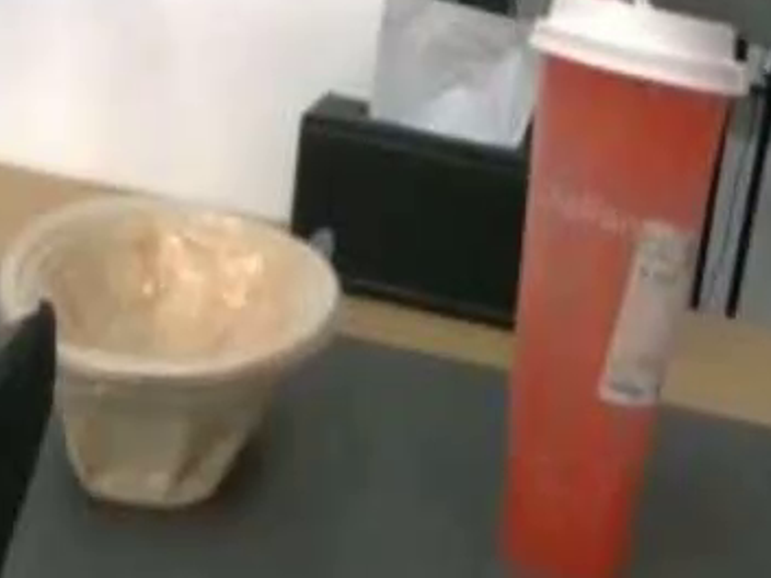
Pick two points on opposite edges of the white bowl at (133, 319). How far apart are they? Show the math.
Physical span ≈ 13.4 cm
Endpoints: (20, 236), (261, 415)
Apparent span = √((261 - 20)² + (415 - 236)²) = 300 px
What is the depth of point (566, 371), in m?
0.44
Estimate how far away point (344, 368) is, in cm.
64.2
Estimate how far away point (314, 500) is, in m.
0.49
